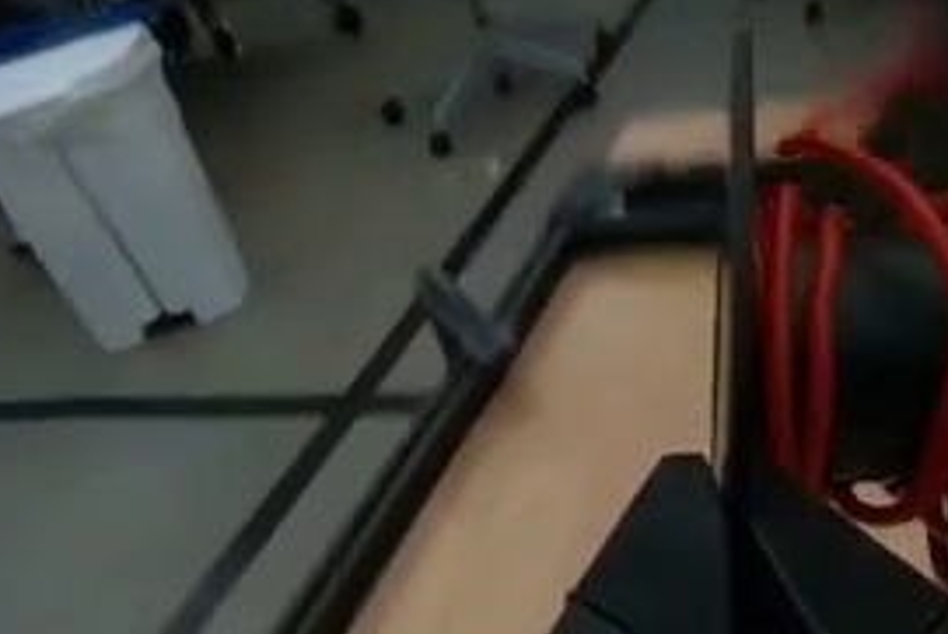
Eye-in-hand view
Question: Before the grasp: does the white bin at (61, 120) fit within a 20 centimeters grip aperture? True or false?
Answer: false

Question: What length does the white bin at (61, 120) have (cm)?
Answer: about 61.1 centimeters

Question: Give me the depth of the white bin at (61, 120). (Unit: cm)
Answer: about 218.0 centimeters

